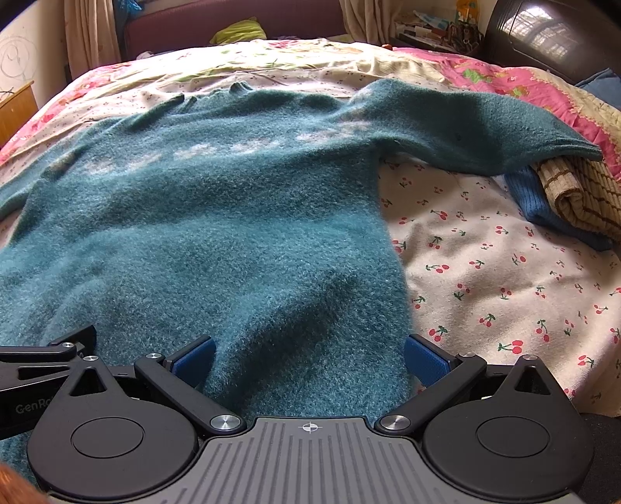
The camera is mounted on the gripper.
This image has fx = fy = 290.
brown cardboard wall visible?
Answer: nope
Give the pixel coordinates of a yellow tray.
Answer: not in this picture
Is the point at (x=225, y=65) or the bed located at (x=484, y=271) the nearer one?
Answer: bed located at (x=484, y=271)
